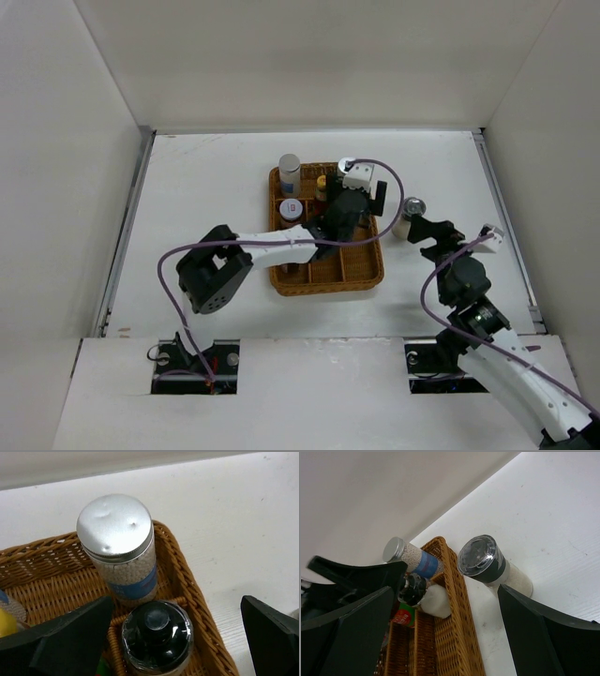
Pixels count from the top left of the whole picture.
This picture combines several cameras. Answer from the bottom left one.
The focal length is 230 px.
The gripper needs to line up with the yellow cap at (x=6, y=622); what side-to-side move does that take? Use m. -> 0.075 meters left
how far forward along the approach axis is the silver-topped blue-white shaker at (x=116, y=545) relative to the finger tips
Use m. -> 0.045 meters
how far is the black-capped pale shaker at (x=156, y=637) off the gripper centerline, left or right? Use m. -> 0.014 meters left
